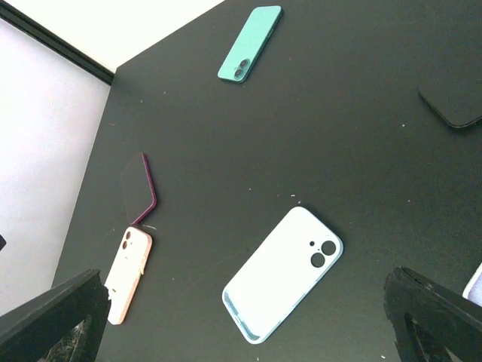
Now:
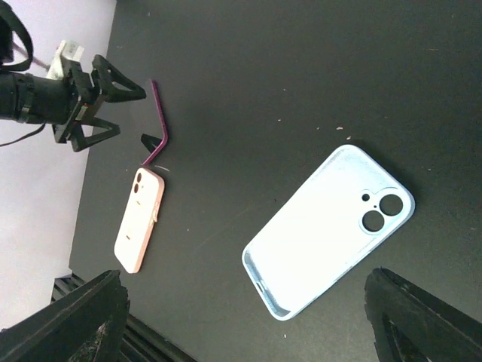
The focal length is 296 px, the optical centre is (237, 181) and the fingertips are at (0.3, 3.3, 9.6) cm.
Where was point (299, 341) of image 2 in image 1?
[269, 361]
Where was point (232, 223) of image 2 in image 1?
[212, 270]
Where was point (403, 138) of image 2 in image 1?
[333, 202]
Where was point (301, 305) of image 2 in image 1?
[270, 330]
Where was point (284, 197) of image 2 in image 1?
[254, 246]
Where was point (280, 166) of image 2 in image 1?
[251, 223]
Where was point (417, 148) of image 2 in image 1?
[343, 208]
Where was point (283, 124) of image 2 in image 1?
[253, 192]
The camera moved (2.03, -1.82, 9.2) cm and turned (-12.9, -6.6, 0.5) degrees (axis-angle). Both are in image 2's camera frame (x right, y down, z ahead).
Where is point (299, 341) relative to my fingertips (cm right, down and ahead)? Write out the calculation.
In image 1: (269, 361)
Lens distortion: small
With the camera's turn undone = (269, 361) rotated by (12.9, 6.6, -0.5) degrees = (300, 281)
Parallax in y = 281 - 341 = -60 px
Pixels from centre = 281 - 181 = 100 px
Depth = (focal length · move down - pixels from centre · move ahead) / parallax = (296 · (-1.82) - 100 · 9.2) / (-60) = (-538.72 - 920) / (-60) = -1458.72 / (-60) = 24.3 cm
Right of the camera = (x - centre x) · depth / focal length = (299 - 237) · 24.3 / 296 = 5.1 cm
Down from the camera = (y - centre y) · depth / focal length = (341 - 181) · 24.3 / 296 = 13.1 cm
Offset = (right, down, depth) - fingertips = (5.1, 13.1, 24.3) - (0.3, 3.3, 9.6) = (4.8, 9.8, 14.7) cm
Between the fingers? no
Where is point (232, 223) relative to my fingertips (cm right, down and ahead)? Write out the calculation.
In image 1: (212, 270)
Lens distortion: small
With the camera's turn undone = (212, 270) rotated by (12.9, 6.6, -0.5) degrees = (247, 201)
Parallax in y = 201 - 223 = -22 px
Pixels from centre = 201 - 181 = 20 px
Depth = (focal length · move down - pixels from centre · move ahead) / parallax = (296 · (-1.82) - 20 · 9.2) / (-22) = (-538.72 - 184) / (-22) = -722.72 / (-22) = 32.9 cm
Right of the camera = (x - centre x) · depth / focal length = (232 - 237) · 32.9 / 296 = -0.6 cm
Down from the camera = (y - centre y) · depth / focal length = (223 - 181) · 32.9 / 296 = 4.7 cm
Offset = (right, down, depth) - fingertips = (-0.6, 4.7, 32.9) - (0.3, 3.3, 9.6) = (-0.9, 1.4, 23.3) cm
Between the fingers? no
